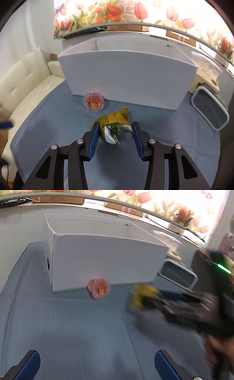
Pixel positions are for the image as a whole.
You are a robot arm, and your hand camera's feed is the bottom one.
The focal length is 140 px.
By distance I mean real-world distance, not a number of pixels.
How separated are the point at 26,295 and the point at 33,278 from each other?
0.181 feet

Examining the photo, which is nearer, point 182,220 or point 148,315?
point 148,315

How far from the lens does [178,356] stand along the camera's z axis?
0.222 metres

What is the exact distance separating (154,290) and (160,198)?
1.726 ft

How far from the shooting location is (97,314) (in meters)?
0.243

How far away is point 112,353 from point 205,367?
0.717 ft

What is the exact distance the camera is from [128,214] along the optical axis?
64.6 centimetres

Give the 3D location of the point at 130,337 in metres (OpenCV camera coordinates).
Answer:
(0.025, 0.088, 0.226)

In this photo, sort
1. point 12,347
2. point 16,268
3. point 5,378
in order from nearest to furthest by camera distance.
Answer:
1. point 5,378
2. point 12,347
3. point 16,268

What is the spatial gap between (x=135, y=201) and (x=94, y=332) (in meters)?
0.553

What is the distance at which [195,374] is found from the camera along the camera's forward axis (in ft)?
0.650

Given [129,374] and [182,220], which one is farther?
[182,220]

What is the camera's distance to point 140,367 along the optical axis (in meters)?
0.185

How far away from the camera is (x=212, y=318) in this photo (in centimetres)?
13.2

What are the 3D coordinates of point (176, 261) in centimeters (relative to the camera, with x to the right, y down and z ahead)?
(19.8, -8.3, 43.4)

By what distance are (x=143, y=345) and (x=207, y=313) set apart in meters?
0.124

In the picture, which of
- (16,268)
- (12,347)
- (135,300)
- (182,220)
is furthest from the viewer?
(182,220)

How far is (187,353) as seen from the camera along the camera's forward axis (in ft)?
0.765

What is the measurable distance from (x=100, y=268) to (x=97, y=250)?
0.043m

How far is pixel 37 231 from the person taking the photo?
0.486 m

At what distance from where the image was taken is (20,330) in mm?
166

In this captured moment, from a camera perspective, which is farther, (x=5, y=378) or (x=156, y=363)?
(x=156, y=363)

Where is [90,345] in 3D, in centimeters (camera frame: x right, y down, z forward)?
(-3.8, 9.0, 18.9)
